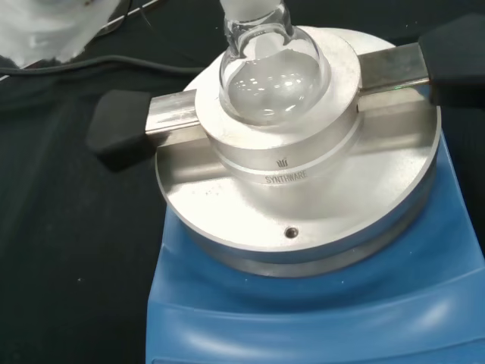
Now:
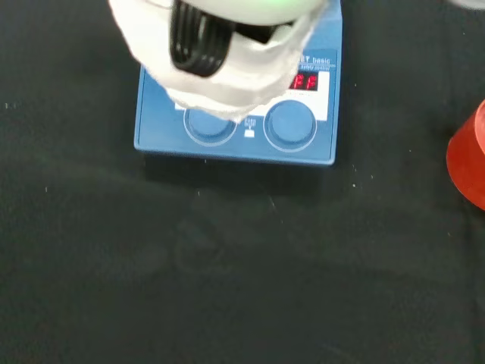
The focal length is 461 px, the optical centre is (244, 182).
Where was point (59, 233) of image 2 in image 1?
out of view
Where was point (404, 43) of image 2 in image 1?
out of view
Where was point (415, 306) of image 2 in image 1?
out of view
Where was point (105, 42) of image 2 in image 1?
[117, 335]
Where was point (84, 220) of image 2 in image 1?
out of view
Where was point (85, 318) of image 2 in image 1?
out of view
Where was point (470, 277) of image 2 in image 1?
out of view
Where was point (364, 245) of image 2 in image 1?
out of view
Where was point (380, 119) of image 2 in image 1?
out of view
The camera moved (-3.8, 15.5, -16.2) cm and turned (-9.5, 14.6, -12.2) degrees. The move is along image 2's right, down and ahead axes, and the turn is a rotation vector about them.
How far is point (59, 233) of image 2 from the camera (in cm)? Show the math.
Same point in image 1: out of view, so can't triangulate
Depth by eye ≈ 35.4 cm
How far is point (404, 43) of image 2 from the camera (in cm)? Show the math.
Same point in image 1: out of view, so can't triangulate
Depth by eye ≈ 45.7 cm
